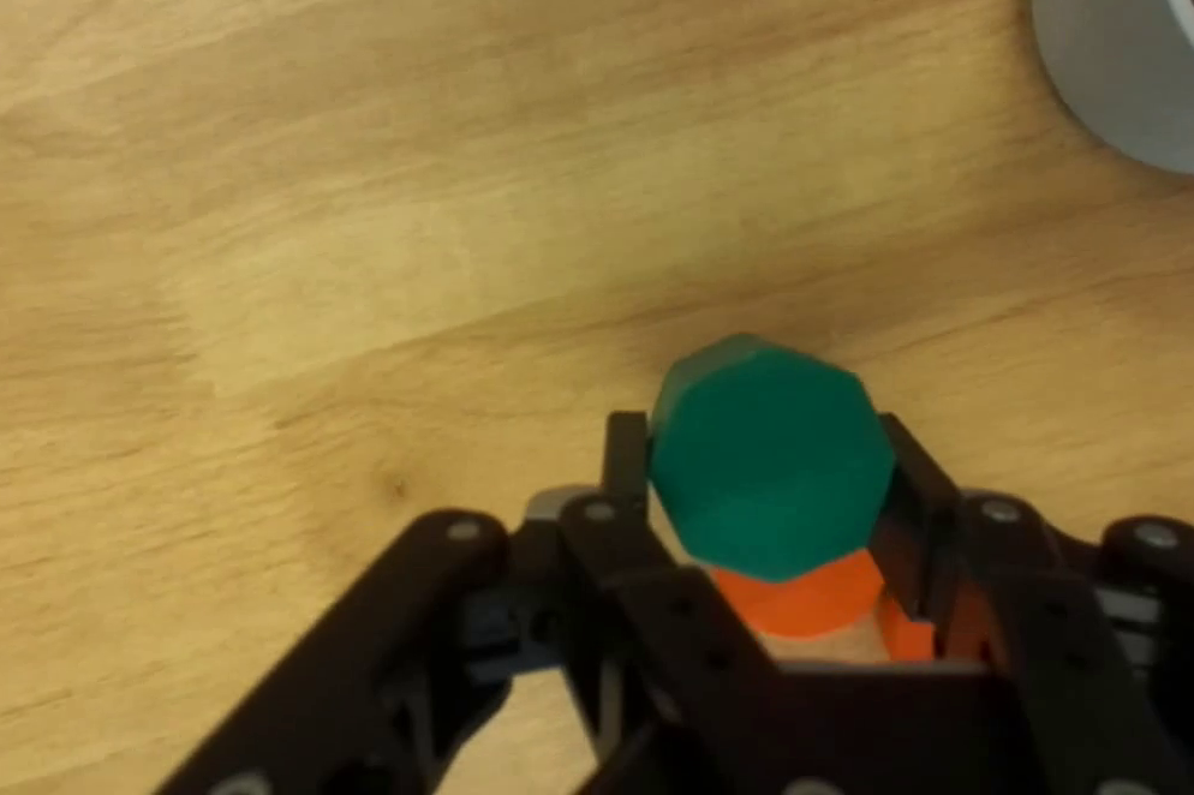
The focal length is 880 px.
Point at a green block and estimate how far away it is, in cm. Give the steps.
Pixel: (774, 456)
Opposite edges: (652, 423), (883, 500)
Span in the image = sqrt((883 - 652)^2 + (500 - 423)^2) = 243 px
Real span: about 4.1 cm
Distance = focal length * real span / span in the image = 880 * 4.1 / 243 = 14.8 cm
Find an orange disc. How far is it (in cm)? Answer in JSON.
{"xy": [801, 607], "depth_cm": 18.7}
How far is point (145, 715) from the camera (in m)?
0.21
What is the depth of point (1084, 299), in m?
0.19
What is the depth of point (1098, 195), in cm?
18.6
